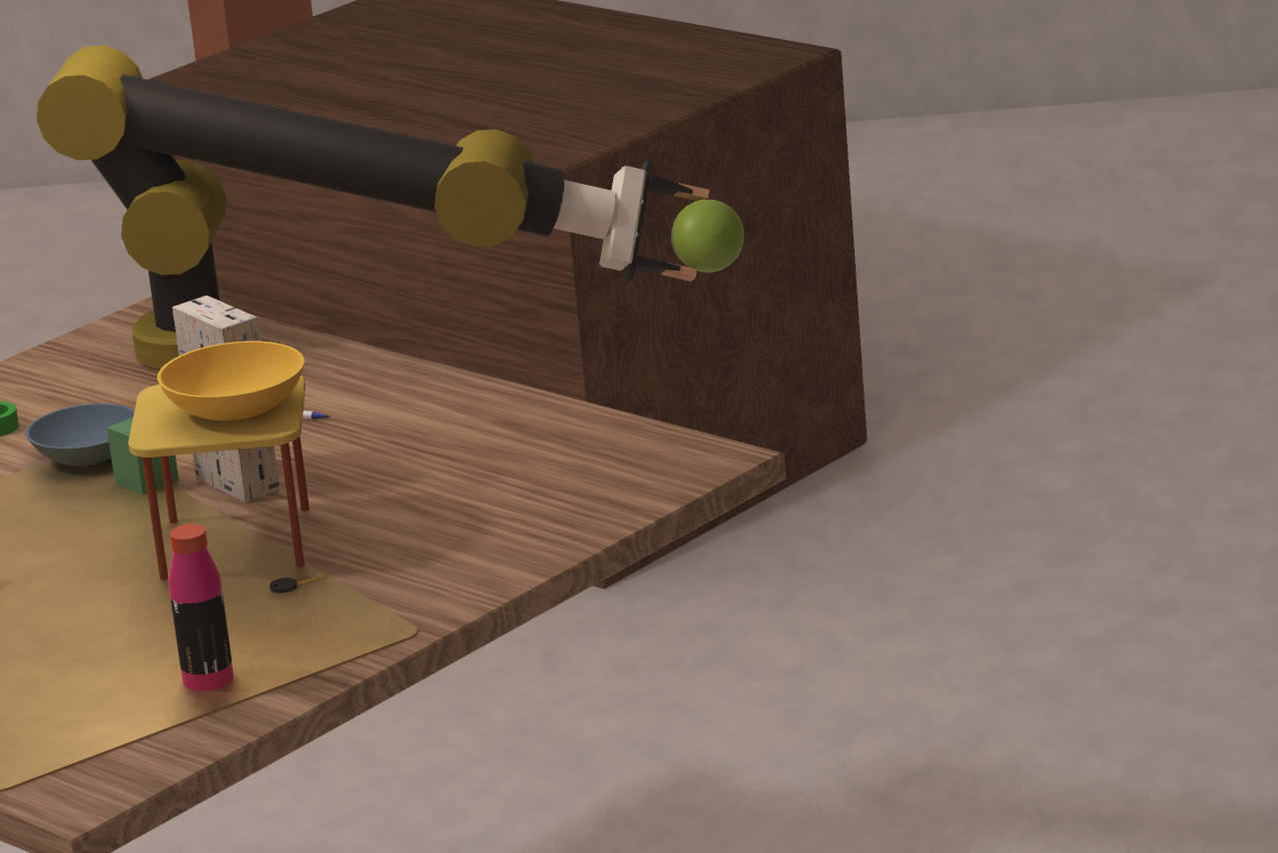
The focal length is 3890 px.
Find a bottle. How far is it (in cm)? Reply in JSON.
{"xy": [199, 611], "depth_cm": 320.1}
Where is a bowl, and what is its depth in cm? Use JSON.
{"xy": [232, 379], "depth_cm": 348.8}
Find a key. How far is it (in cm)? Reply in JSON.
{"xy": [293, 582], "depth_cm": 340.4}
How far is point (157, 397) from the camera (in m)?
3.49
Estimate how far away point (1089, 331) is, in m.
5.84
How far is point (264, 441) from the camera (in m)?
3.38
